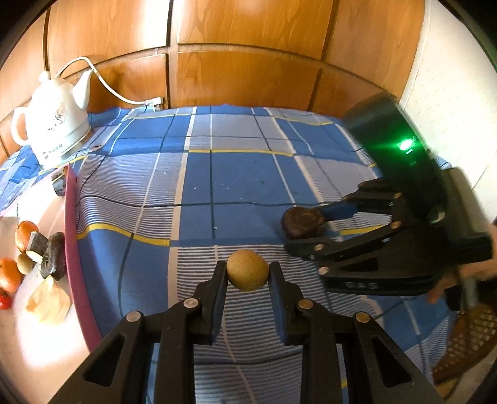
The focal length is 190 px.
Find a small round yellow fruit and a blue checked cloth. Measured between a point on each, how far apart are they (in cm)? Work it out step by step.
Small round yellow fruit: pixel (247, 269), depth ≈ 10.4 cm
Blue checked cloth: pixel (180, 188), depth ≈ 21.1 cm
Difference in the image plane ≈ 10.0 cm
Depth difference = 21.1 - 10.4 = 10.7 cm
Total distance = √(difference in the image plane² + depth difference²) = √(10.0² + 10.7²) = 14.6 cm
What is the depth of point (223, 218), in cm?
19.2
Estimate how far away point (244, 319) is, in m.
0.130
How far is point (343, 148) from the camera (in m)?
0.348
